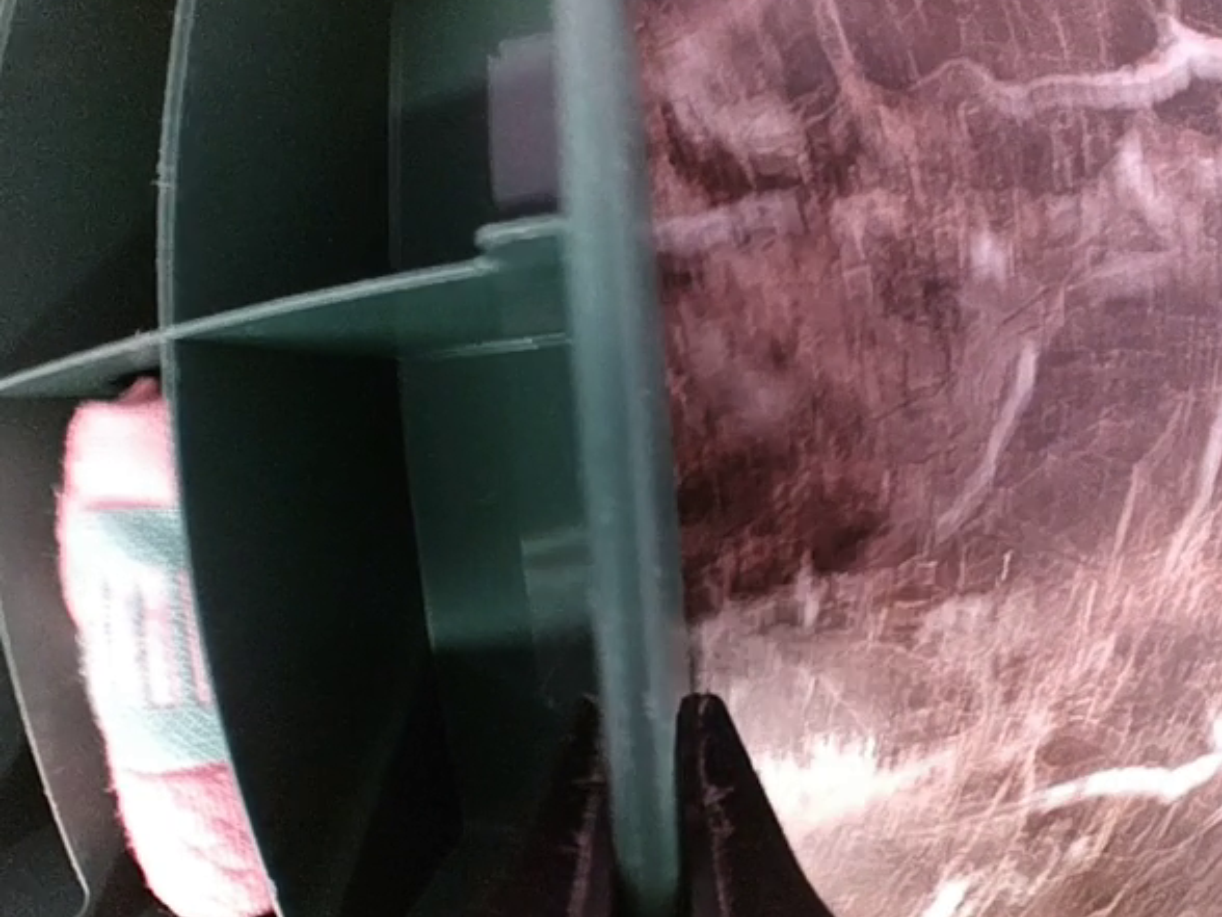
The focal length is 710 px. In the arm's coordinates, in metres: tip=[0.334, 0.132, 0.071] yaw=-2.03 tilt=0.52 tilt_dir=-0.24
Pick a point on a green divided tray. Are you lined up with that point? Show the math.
Green divided tray: pixel (260, 213)
Spot straight below the gripper: (653, 723)
Gap right in the image ≈ -0.063 m
Gap up in the image ≈ 0.068 m
Image right, in the arm's axes = (cos(yaw), sin(yaw)) = (cos(-2.03), sin(-2.03)) = (-0.443, -0.896)
Image up, in the arm's axes = (-sin(yaw), cos(yaw)) = (0.896, -0.443)
Move = gap right × image right + gap up × image up = -0.063 × (-0.443, -0.896) + 0.068 × (0.896, -0.443) = (0.089, 0.026) m
New position = tip + move = (0.334, 0.132) + (0.089, 0.026) = (0.423, 0.158) m
Length of the move = √(0.089² + 0.026²) = 0.093 m
Lined up (within 0.02 m)? 0.093 ≥ 0.02, so no
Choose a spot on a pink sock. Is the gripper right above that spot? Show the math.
Pink sock: pixel (117, 529)
Spot straight below the gripper: (653, 723)
Gap right in the image ≈ -0.088 m
Gap up in the image ≈ 0.019 m
Image right, in the arm's axes = (cos(yaw), sin(yaw)) = (cos(-2.03), sin(-2.03)) = (-0.443, -0.896)
Image up, in the arm's axes = (-sin(yaw), cos(yaw)) = (0.896, -0.443)
Move = gap right × image right + gap up × image up = -0.088 × (-0.443, -0.896) + 0.019 × (0.896, -0.443) = (0.056, 0.070) m
New position = tip + move = (0.334, 0.132) + (0.056, 0.070) = (0.390, 0.202) m
Length of the move = √(0.056² + 0.070²) = 0.090 m
Lined up (within 0.02 m)? 0.090 ≥ 0.02, so no
